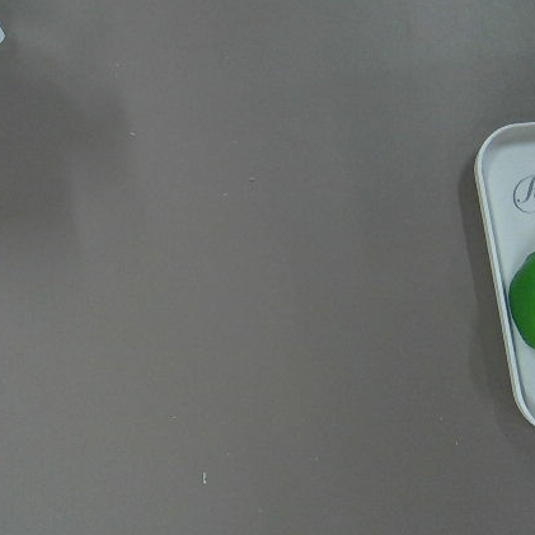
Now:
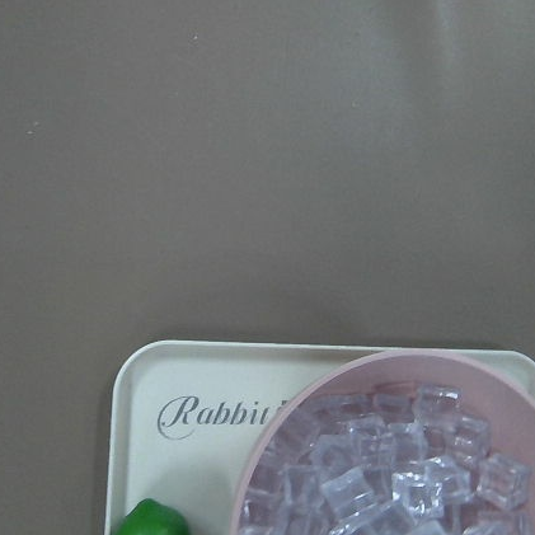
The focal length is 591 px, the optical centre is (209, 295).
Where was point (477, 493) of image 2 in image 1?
out of view
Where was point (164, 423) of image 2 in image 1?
[519, 200]
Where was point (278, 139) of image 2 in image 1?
out of view
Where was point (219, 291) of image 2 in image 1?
out of view
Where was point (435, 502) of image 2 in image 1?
out of view
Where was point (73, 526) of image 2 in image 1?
[460, 295]
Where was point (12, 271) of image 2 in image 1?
[362, 89]
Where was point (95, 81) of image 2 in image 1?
out of view
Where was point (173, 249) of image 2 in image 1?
[492, 52]
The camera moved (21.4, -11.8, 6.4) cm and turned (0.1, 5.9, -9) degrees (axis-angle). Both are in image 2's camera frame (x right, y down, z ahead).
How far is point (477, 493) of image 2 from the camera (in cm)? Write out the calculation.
Same point in image 1: out of view, so can't triangulate
Depth by eye ≈ 35.3 cm
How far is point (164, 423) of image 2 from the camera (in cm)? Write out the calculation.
Same point in image 1: (519, 200)
Lens distortion: small
Without the rotation = (519, 200) rotated by (-0.1, -5.9, 9) degrees = (455, 248)
Shift in x = 455 - 164 = 291 px
Pixels from centre = 455 - 209 = 246 px
Depth = (focal length × move right - pixels from centre × move ahead) / shift = (591 × 21.4 - 246 × 6.4) / 291 = (12647.4 - 1574.4) / 291 = 11073 / 291 = 38.1 cm
